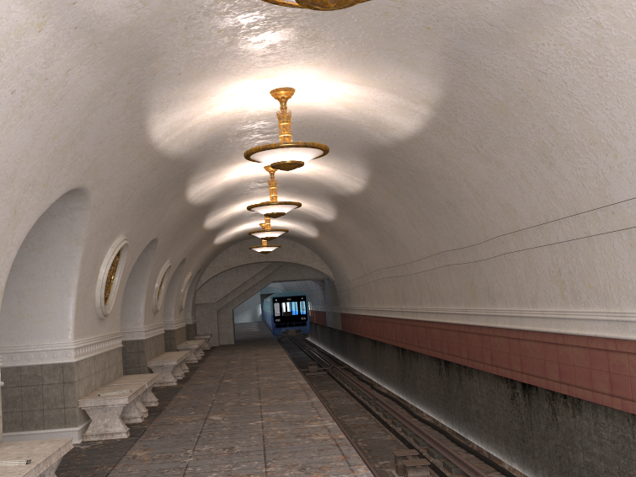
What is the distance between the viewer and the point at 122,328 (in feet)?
48.9

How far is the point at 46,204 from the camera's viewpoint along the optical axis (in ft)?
22.6

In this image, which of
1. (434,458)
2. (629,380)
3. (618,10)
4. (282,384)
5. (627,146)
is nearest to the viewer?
(618,10)

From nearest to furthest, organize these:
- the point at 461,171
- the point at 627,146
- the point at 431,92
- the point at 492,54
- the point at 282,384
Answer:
the point at 627,146 → the point at 492,54 → the point at 431,92 → the point at 461,171 → the point at 282,384

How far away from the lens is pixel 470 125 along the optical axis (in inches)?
319

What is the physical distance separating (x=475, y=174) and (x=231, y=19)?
13.1 ft

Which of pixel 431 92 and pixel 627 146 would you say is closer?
pixel 627 146

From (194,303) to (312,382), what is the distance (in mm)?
6053

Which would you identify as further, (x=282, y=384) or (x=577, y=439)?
(x=282, y=384)

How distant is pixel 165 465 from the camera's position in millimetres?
7300

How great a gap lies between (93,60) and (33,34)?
3.24 ft

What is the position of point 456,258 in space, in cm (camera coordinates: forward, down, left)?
(1180, 31, -218)

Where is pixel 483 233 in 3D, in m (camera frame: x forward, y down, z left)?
(10.17, -0.06, -2.23)

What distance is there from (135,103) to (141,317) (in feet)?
28.1

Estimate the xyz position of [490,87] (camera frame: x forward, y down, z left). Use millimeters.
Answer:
(7040, -1413, -1612)

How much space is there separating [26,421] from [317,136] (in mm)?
5625

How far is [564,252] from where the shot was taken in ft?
26.0

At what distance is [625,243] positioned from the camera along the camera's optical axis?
21.8 ft

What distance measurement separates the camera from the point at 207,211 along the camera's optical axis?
16.3m

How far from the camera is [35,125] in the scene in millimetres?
5659

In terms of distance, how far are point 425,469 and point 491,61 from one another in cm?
602

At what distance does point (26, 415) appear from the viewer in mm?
8887

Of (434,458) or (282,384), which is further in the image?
(282,384)
